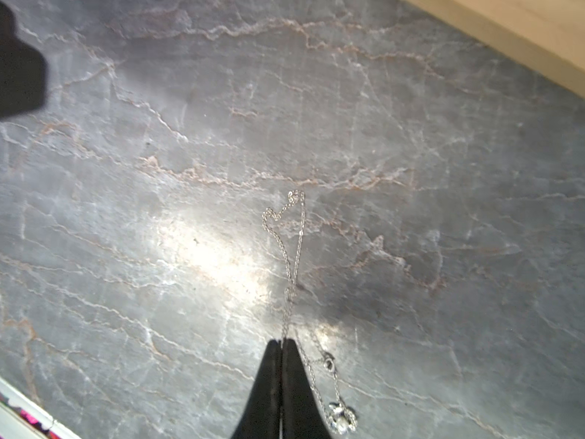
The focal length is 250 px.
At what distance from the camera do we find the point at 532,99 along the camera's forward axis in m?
0.11

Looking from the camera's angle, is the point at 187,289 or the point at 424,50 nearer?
the point at 424,50

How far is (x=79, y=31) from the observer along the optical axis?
12.9cm

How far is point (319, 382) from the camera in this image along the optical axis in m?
0.14

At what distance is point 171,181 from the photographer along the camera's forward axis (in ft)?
0.44

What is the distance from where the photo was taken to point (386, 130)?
0.12 meters

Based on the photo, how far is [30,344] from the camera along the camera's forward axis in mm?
154

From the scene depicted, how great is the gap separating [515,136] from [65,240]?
0.797ft

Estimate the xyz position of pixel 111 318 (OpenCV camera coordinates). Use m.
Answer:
(-0.110, 0.056, 0.146)

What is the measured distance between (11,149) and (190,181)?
0.386ft

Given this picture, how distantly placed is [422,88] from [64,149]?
0.20m

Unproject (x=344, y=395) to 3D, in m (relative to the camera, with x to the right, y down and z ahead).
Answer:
(0.027, 0.087, 0.137)

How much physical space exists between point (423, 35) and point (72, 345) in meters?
0.25

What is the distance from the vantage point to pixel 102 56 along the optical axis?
5.10 inches

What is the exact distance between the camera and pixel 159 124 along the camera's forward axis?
13.1 cm

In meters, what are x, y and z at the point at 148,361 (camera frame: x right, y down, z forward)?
(-0.087, 0.080, 0.146)

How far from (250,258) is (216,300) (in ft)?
0.10

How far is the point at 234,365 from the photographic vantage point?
141 millimetres

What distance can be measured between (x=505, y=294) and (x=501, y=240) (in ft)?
0.08
